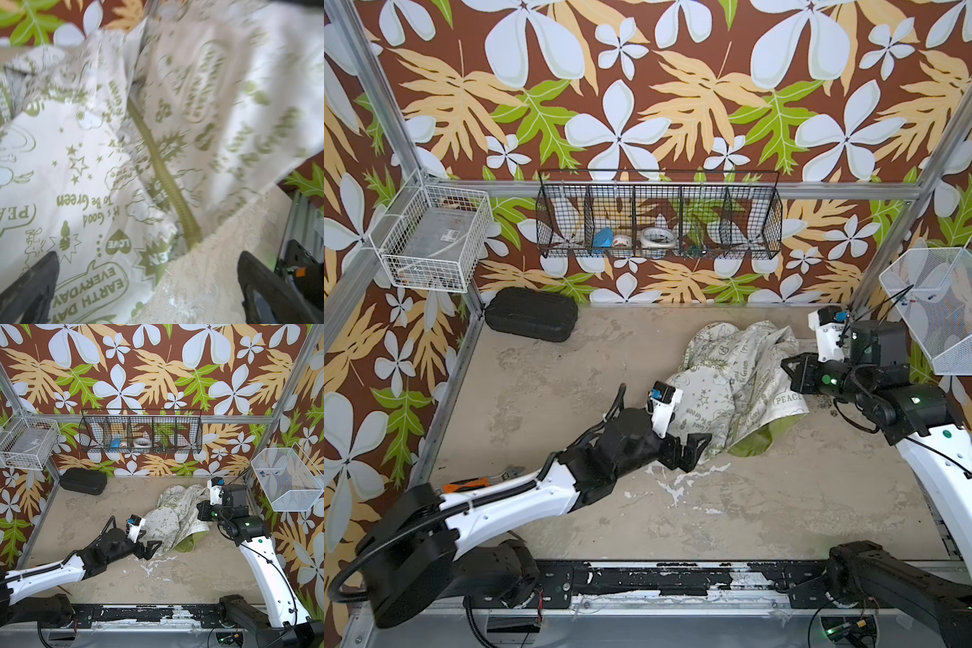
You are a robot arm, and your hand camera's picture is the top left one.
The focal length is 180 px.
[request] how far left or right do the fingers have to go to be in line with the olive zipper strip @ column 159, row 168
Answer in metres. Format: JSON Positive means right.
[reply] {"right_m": 0.014}
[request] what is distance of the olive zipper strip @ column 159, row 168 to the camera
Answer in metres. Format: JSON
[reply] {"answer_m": 0.217}
